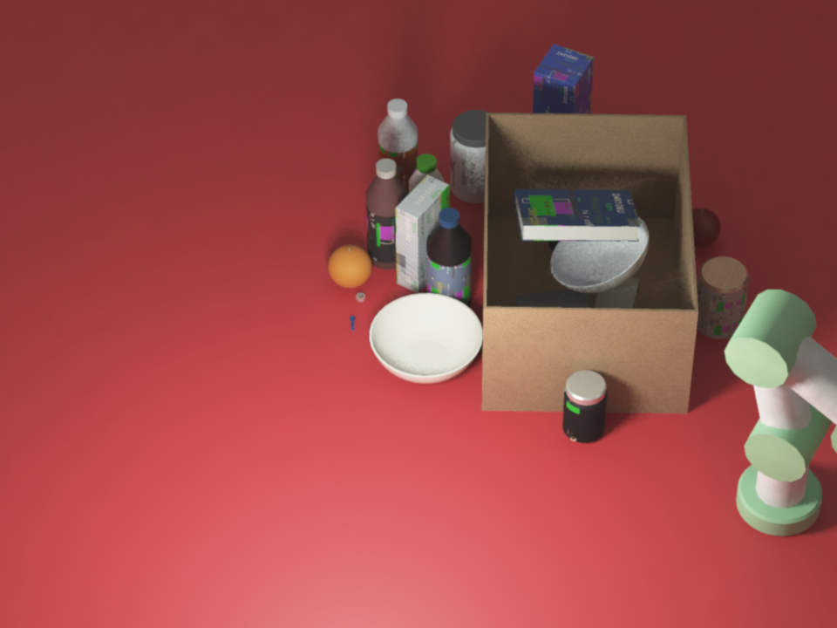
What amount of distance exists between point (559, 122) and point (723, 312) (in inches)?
14.93

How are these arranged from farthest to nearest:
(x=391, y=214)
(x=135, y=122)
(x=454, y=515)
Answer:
(x=135, y=122) → (x=391, y=214) → (x=454, y=515)

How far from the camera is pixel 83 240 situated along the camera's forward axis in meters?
4.053

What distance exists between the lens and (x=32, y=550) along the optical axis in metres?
3.646

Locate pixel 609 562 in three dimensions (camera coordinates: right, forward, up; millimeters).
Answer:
(266, 3626, -345)

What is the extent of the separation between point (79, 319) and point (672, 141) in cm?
93.6

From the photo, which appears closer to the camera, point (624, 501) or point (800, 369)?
point (800, 369)

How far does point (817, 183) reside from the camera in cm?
412.7

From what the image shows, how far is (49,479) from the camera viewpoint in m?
3.732

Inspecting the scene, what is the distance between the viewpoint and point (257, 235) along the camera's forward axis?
4057 millimetres

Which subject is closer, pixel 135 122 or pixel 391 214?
pixel 391 214

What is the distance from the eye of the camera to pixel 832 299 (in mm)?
3958

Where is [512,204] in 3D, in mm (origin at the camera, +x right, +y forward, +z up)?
(146, 4058, 170)

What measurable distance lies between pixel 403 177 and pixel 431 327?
0.939 ft

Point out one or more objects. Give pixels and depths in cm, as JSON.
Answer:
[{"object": "bottle", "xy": [384, 214], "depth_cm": 391.7}]

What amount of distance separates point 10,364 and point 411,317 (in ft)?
1.968

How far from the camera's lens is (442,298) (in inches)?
153.39

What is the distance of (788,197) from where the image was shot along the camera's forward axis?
161.66 inches
